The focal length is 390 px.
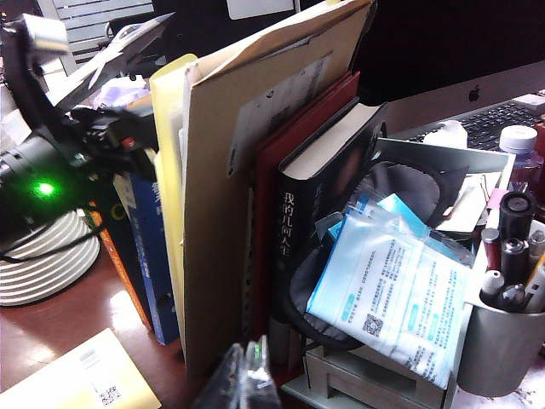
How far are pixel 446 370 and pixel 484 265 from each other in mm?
71

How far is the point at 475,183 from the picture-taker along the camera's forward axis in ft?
1.130

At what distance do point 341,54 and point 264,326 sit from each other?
260 mm

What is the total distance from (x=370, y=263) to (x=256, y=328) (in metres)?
0.168

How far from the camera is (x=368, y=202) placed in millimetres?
289

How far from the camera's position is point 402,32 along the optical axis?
1.950 ft

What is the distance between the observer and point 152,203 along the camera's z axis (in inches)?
13.18

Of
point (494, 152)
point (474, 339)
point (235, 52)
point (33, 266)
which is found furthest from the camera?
point (33, 266)

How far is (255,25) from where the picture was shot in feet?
3.247

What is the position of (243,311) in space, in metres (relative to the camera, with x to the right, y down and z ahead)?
(-0.035, 0.110, 0.393)

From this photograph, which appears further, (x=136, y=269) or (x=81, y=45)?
(x=81, y=45)

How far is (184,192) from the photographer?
230mm

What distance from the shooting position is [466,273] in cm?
26.9

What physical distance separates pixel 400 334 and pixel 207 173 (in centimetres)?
15.6

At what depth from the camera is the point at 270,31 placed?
0.204 m

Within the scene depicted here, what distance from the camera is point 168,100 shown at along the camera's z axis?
204mm

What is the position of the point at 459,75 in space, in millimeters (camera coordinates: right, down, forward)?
(314, -220, 671)

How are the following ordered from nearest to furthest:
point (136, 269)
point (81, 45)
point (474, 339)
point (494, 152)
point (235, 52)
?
point (235, 52) < point (474, 339) < point (494, 152) < point (136, 269) < point (81, 45)

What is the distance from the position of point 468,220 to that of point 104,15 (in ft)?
9.479

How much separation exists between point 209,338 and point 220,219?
0.505 feet

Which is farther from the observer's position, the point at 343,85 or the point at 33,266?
the point at 33,266

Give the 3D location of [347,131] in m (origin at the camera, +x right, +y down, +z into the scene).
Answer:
(0.058, -0.059, 0.320)

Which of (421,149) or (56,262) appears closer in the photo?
(421,149)
